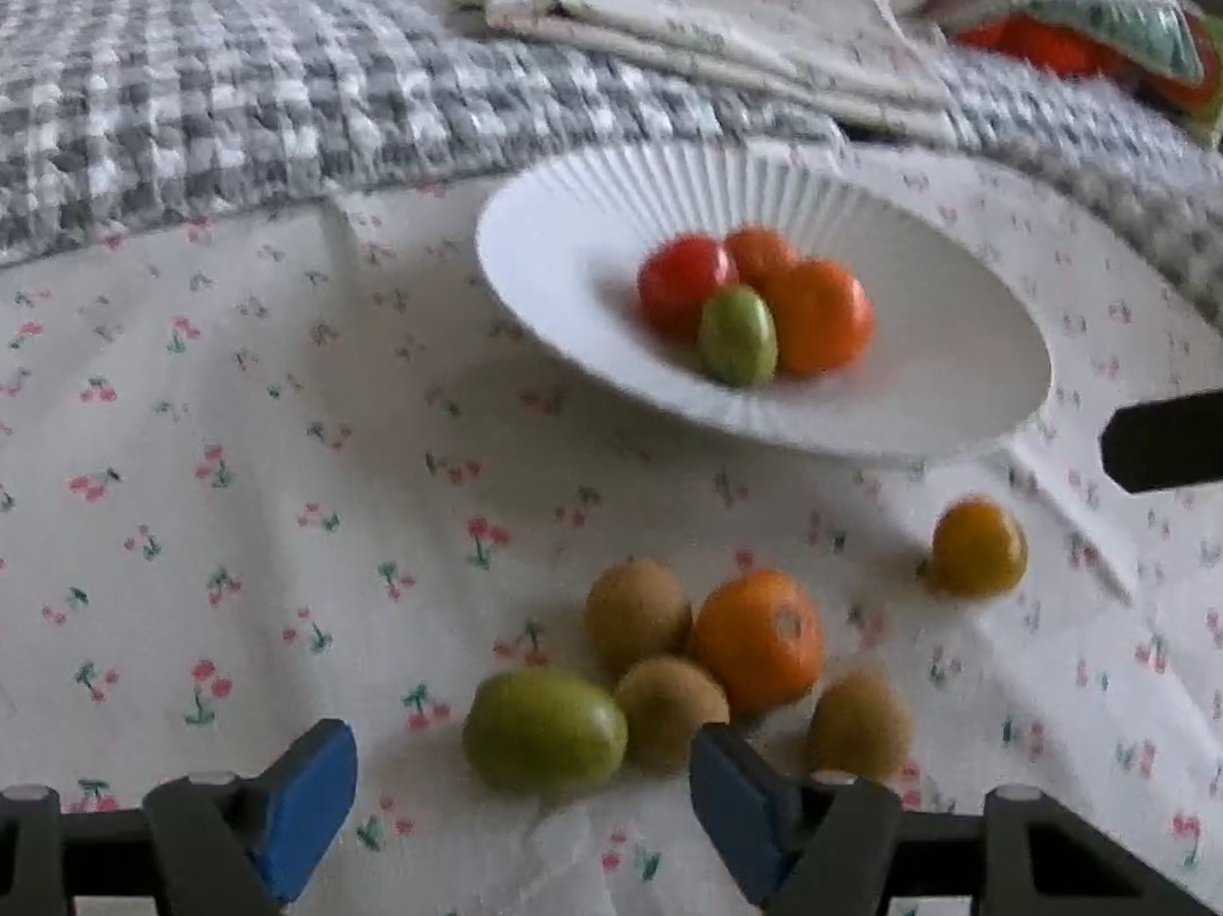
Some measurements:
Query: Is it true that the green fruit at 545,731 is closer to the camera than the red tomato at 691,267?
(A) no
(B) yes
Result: B
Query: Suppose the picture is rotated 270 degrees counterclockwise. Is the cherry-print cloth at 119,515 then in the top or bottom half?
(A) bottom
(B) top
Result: B
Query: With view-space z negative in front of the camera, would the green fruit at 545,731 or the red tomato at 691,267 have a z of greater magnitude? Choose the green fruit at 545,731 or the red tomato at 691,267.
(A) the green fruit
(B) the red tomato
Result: B
